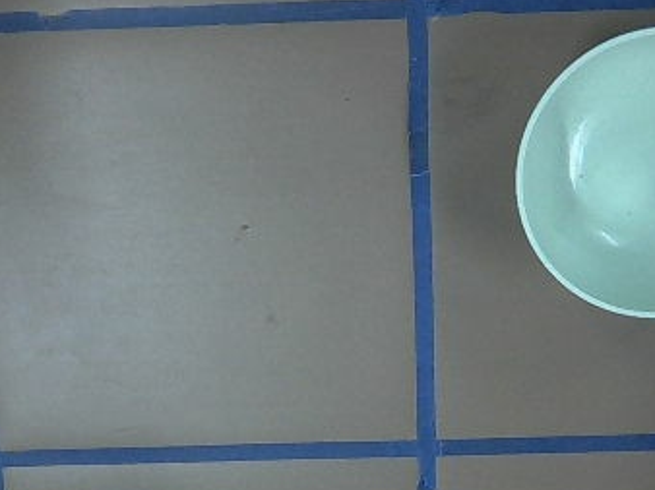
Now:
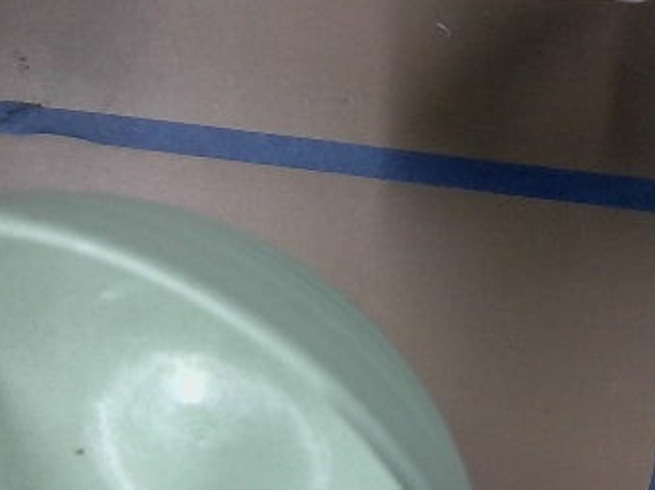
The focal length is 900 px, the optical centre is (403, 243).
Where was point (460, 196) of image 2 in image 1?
out of view
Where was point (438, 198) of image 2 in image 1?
out of view
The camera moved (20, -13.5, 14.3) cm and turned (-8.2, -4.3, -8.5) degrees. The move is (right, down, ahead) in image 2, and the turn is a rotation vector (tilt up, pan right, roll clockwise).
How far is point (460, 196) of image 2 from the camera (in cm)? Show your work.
In image 1: out of view, so can't triangulate
Depth by eye ≈ 27.2 cm
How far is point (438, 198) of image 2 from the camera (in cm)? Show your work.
In image 1: out of view, so can't triangulate
Depth by eye ≈ 27.3 cm
